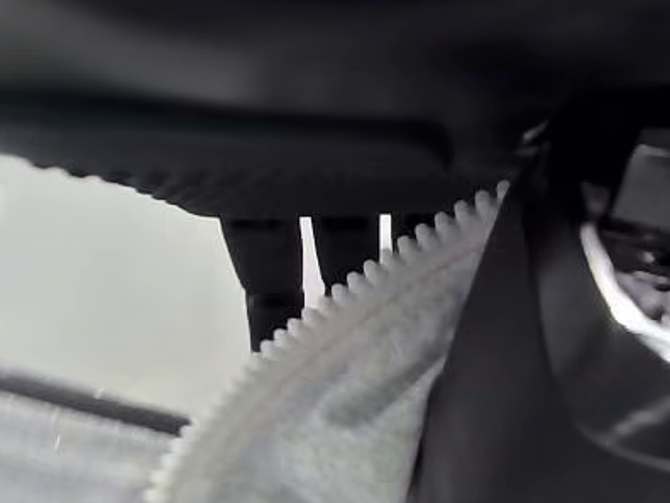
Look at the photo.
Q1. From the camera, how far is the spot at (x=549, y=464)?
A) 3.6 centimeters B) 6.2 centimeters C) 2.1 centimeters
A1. B)

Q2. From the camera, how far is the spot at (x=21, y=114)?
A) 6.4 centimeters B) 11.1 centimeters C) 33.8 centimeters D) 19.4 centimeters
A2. A)

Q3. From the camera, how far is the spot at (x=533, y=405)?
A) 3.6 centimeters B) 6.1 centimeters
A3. B)

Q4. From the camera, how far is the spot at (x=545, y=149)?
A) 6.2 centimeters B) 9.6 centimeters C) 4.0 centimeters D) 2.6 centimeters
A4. A)

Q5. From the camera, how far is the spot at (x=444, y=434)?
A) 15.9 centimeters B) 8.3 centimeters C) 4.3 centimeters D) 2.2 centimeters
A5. B)

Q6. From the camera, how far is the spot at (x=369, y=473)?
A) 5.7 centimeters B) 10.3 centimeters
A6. B)

